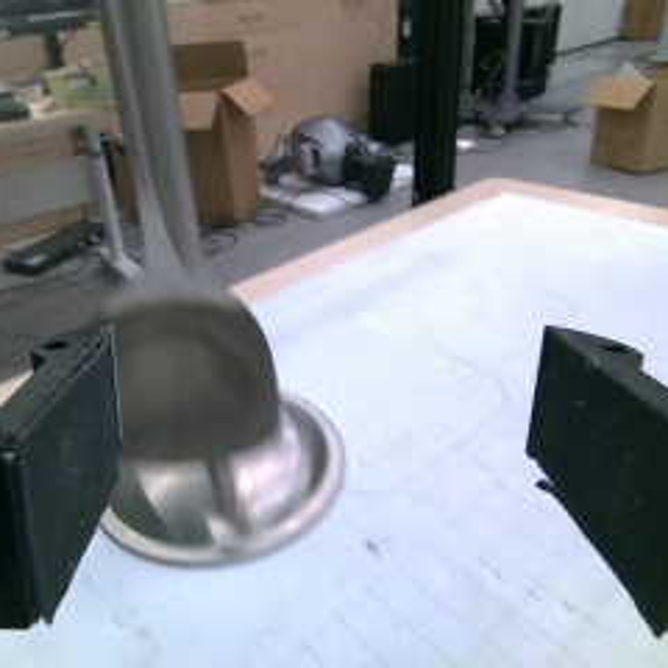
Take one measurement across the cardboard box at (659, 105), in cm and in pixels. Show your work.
Actual size ~ 41.2 cm
Opposite edges: (658, 171), (661, 68)
Size in the image = sqrt((661 - 658)**2 + (171 - 68)**2) = 103 px
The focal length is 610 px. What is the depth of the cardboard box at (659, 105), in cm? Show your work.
Depth = focal length * actual size / size in the image = 610 * 41.2 / 103 = 244.0 cm
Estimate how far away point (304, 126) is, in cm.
261.4
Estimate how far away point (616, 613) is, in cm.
25.7
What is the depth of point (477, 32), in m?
3.440
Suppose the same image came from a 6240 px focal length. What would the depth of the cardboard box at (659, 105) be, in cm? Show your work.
Depth = focal length * actual size / size in the image = 6240 * 41.2 / 103 = 2496.0 cm
